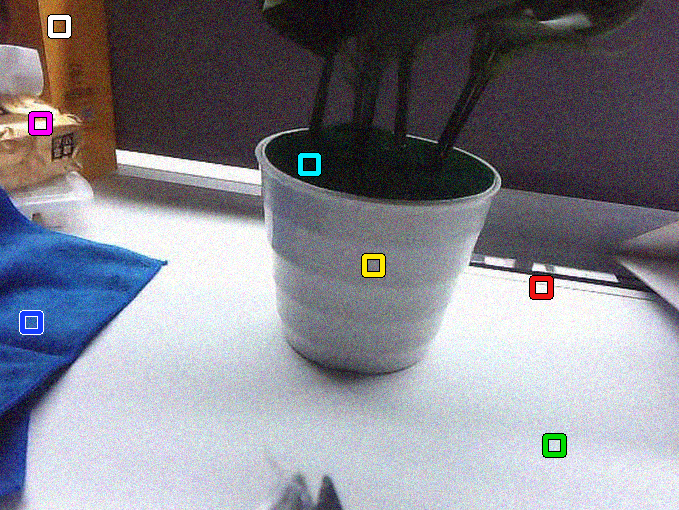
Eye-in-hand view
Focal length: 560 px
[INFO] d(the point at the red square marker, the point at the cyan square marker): 273 mm
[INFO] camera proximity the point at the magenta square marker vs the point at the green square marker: The point at the green square marker
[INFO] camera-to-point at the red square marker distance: 531 mm
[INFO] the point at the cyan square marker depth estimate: 387 mm
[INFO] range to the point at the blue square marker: 396 mm
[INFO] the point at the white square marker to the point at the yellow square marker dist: 458 mm
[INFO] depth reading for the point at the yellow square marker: 332 mm
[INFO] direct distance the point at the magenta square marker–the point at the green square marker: 503 mm
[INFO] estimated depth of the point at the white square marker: 587 mm
